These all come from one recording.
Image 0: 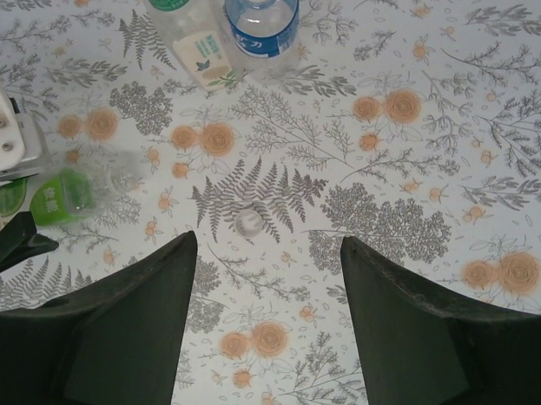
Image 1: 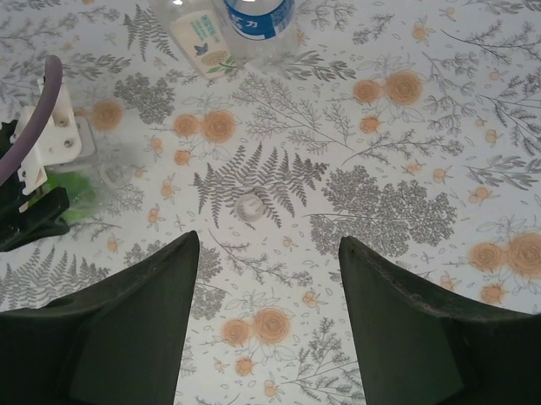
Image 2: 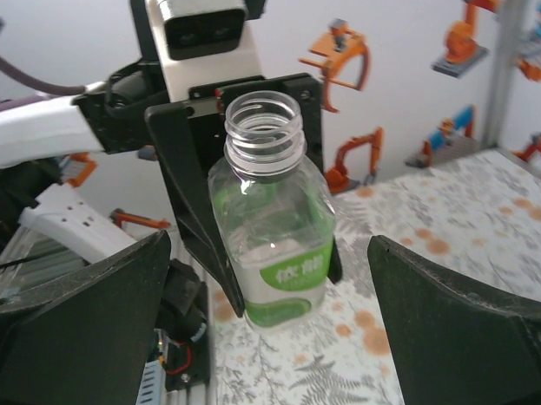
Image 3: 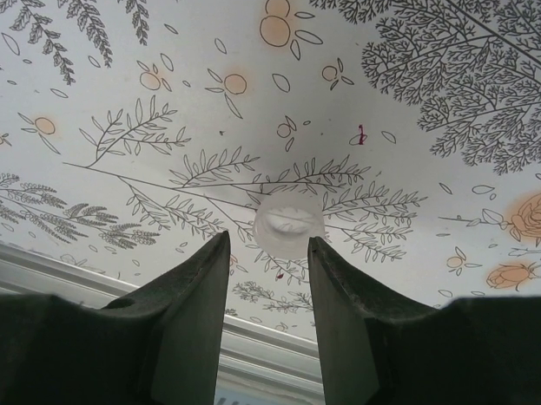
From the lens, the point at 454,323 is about four centimetres away.
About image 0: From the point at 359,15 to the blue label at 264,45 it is sixteen centimetres.
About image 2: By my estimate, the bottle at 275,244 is sixteen centimetres from the camera.
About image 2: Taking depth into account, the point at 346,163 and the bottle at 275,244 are seventy-one centimetres apart.
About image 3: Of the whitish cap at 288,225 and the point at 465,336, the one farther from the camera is the whitish cap at 288,225.
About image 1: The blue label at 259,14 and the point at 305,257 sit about twenty-five centimetres from each other.
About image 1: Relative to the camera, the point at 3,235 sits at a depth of thirty-two centimetres.
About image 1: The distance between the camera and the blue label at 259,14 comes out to twenty-nine centimetres.
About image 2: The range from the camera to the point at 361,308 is fifty-six centimetres.
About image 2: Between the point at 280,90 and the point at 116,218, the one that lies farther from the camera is the point at 116,218.
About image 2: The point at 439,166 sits eighty centimetres from the camera.
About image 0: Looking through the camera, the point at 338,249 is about thirty-eight centimetres away.
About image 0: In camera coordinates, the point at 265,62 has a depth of thirty-four centimetres.
